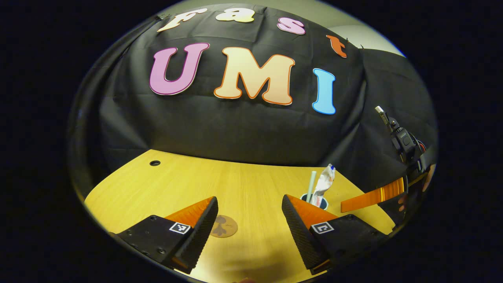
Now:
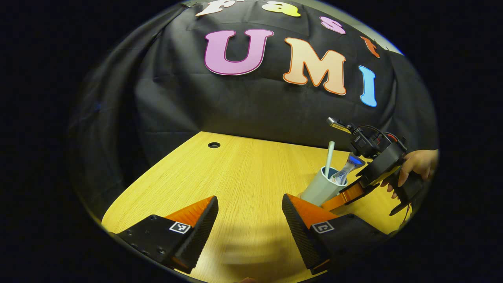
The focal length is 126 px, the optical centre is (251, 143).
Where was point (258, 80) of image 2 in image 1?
[191, 98]
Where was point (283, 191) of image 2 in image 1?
hidden
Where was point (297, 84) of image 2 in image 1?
[230, 99]
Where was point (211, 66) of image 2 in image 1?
[153, 86]
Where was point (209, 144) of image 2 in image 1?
[151, 162]
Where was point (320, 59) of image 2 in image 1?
[261, 66]
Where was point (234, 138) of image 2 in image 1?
[175, 156]
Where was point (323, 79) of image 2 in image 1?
[261, 90]
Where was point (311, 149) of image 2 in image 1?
[252, 166]
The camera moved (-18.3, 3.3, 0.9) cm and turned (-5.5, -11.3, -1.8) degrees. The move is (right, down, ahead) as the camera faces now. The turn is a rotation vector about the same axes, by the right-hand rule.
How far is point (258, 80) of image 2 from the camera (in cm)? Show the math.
Same point in image 1: (191, 98)
Lens distortion: too large to triangulate
Depth ~ 46.8 cm
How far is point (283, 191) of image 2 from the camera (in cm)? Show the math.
Same point in image 1: hidden, so can't triangulate
Depth ~ 30.0 cm
